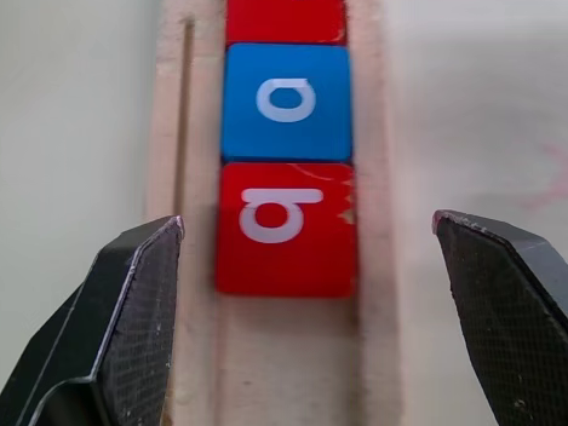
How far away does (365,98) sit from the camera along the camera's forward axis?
128mm

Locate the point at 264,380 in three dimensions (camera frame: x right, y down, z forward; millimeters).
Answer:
(-5, 39, 113)

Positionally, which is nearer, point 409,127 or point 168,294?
point 168,294

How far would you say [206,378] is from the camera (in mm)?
113

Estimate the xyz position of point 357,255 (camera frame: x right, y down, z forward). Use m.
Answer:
(0.018, 0.010, 0.118)

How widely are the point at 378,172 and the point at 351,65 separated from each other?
0.032 meters

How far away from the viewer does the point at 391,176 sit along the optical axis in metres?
0.124

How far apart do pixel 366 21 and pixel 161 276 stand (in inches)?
3.64

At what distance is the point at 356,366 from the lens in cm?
11.3

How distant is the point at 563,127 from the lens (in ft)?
0.421

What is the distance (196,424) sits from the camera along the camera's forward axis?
0.111m

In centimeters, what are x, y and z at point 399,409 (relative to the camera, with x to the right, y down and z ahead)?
(2.6, 4.4, 11.0)

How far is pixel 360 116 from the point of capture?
12.7cm

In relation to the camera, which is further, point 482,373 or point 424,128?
point 424,128

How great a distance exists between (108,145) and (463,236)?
92 mm

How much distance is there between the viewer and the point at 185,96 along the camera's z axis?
12.9 cm

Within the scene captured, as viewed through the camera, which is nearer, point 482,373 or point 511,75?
point 482,373

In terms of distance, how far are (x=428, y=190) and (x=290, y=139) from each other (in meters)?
0.037

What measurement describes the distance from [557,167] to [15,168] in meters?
0.145

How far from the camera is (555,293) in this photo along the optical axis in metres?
0.068

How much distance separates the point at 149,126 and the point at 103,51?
0.094 ft
